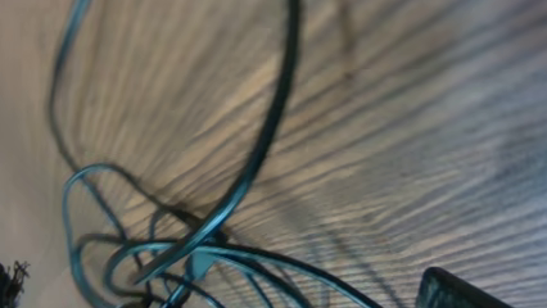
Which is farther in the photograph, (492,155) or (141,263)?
(141,263)

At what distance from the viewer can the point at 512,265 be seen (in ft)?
0.492

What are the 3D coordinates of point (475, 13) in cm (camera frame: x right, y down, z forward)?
(5.2, -3.7, 11.4)

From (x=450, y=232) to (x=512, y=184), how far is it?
0.031 m

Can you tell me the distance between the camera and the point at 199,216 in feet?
0.835

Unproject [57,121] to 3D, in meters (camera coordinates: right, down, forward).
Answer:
(-0.168, -0.025, 0.305)

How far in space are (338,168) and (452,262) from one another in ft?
0.173

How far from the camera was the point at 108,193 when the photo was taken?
317mm

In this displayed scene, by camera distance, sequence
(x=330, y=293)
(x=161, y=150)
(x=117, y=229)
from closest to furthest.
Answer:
(x=330, y=293) → (x=161, y=150) → (x=117, y=229)

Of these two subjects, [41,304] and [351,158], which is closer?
[351,158]

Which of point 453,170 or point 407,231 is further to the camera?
point 407,231

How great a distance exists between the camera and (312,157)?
0.571 feet

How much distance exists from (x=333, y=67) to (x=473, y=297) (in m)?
0.087

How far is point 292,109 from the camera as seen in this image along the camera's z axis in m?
0.166

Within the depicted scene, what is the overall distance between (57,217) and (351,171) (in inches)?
15.34

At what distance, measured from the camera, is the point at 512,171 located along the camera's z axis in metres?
0.132

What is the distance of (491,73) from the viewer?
4.74 inches

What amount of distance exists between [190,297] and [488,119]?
26.3cm

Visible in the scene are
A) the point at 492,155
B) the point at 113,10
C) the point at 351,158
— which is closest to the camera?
the point at 492,155

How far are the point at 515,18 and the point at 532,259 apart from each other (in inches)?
3.13

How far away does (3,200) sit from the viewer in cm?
56.4

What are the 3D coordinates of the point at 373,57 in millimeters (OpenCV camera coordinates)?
(31, -31, 136)

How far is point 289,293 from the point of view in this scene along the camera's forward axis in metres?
0.235
